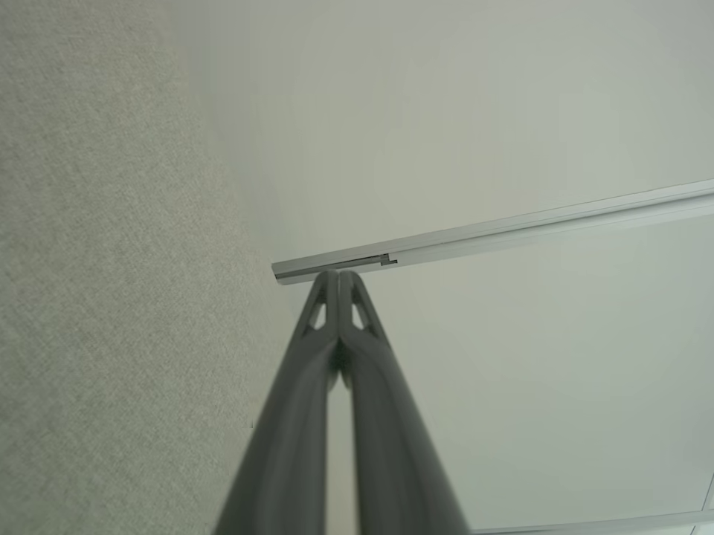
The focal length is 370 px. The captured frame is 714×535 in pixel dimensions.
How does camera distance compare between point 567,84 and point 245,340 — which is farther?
point 567,84

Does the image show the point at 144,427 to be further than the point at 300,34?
No

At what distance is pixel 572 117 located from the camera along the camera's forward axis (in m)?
0.621

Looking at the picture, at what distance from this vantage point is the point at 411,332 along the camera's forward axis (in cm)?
83.8

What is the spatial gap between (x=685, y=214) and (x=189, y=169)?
0.840 metres

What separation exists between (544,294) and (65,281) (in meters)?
0.803

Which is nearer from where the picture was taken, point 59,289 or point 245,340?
point 59,289

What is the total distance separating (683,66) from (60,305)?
2.818ft

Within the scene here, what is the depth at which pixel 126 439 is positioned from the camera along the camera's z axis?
179 mm

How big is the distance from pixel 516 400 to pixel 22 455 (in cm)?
94.7

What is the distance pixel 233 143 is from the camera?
0.662m

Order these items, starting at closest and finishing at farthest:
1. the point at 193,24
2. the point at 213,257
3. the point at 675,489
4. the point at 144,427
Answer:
1. the point at 144,427
2. the point at 213,257
3. the point at 193,24
4. the point at 675,489

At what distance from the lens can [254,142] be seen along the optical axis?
0.660 m

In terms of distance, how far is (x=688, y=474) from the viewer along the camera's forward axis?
927mm

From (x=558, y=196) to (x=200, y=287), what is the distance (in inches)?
26.00

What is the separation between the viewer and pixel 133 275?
20.2 centimetres

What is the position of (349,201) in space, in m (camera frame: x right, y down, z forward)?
(-0.014, -0.127, 0.705)

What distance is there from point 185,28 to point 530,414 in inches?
42.56

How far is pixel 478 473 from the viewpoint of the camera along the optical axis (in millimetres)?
1008

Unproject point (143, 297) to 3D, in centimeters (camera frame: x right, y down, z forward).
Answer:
(-12.2, 1.7, 20.6)

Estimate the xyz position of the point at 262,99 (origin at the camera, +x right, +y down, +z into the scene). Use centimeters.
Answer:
(-16.4, -29.5, 62.7)

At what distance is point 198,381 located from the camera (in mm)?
241

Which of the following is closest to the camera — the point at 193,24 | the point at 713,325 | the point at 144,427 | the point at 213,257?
the point at 144,427
